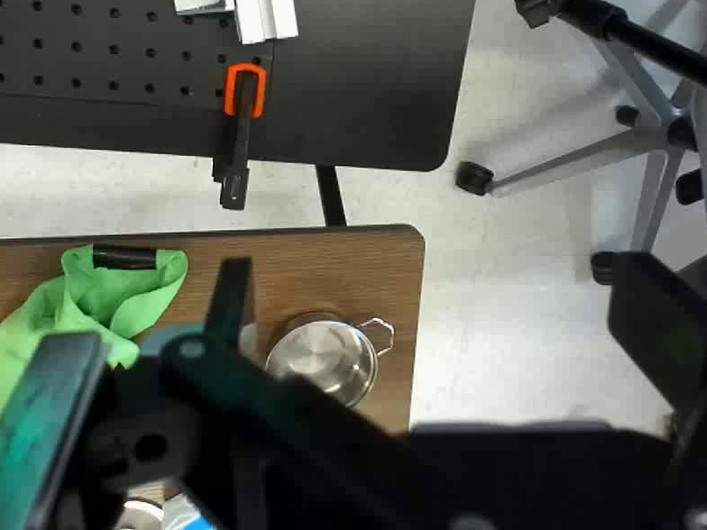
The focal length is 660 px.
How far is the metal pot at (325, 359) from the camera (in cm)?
58.2
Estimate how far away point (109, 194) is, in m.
1.192
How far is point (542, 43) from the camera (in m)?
1.266
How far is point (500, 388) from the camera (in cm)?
148.0
